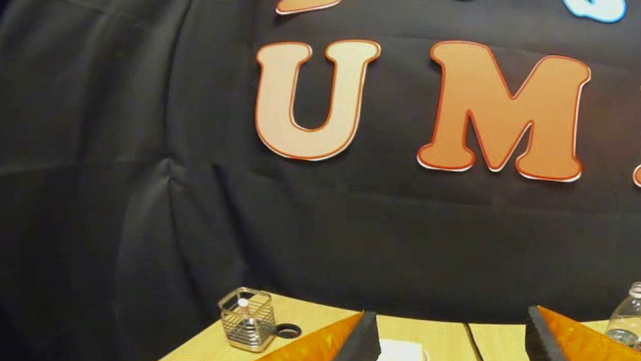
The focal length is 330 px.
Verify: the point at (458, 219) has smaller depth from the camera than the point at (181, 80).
Yes.

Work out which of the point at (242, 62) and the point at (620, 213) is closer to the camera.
The point at (620, 213).

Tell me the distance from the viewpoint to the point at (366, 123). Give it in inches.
27.7 inches.

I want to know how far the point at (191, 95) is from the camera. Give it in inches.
32.6 inches.

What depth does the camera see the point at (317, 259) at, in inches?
31.9 inches.

